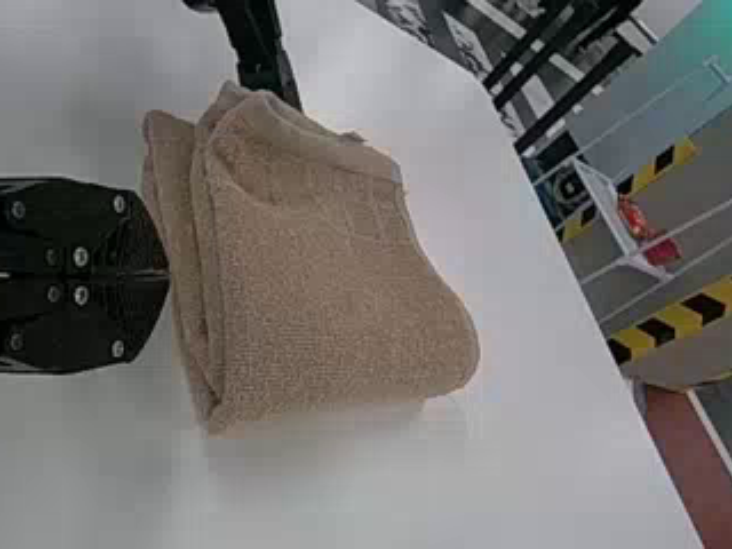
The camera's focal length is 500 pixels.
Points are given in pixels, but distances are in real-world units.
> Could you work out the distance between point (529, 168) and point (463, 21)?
roughly 2.39 m
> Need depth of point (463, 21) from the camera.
roughly 4.54 m
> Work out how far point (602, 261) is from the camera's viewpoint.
roughly 2.30 m
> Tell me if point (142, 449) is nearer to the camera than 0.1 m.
no
